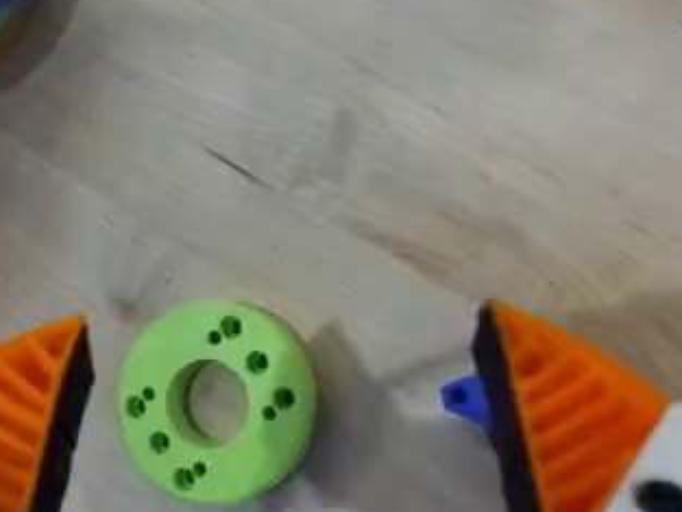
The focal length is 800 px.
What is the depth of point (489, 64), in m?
0.335
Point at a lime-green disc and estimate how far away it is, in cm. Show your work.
Location: (216, 330)
Edges: (216, 301), (216, 502)
Apparent size = 502 − 301 = 201 px
Actual size ≈ 8.6 cm
Depth = focal length × actual size / apparent size = 800 × 8.6 / 201 = 34.2 cm
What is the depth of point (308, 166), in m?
0.357
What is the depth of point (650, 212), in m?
0.313
